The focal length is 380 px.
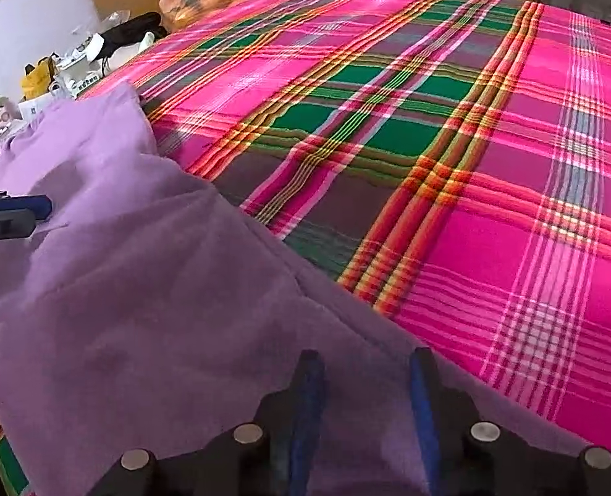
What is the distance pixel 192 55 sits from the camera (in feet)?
1.469

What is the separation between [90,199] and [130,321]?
0.406 feet

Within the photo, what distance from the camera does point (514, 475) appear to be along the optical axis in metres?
0.055

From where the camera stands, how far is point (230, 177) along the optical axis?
228mm

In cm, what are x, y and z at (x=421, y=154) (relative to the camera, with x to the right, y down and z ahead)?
(6.4, -5.3, 20.1)

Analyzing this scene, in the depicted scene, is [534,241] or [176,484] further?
[534,241]

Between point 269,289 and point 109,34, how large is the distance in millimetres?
1190

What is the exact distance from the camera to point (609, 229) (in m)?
0.140

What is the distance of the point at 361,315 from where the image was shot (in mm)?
134

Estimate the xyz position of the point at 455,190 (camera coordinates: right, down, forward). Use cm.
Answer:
(7.5, -3.0, 17.9)

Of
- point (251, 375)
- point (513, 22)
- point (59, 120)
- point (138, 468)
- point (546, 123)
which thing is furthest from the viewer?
point (59, 120)

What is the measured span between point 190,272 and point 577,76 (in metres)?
0.332

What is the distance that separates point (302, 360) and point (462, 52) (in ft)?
1.028

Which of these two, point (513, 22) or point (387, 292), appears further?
point (513, 22)

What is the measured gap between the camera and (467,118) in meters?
0.219

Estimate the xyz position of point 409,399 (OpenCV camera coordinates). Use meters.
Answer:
(0.031, 0.047, 0.108)

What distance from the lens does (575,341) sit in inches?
4.50

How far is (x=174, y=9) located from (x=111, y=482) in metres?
1.179

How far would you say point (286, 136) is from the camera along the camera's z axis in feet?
0.794

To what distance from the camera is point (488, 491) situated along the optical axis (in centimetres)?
5.6

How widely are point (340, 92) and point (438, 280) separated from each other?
0.602ft

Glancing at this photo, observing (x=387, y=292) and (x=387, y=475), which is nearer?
(x=387, y=475)

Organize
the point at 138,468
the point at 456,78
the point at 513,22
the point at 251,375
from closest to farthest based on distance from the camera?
1. the point at 138,468
2. the point at 251,375
3. the point at 456,78
4. the point at 513,22
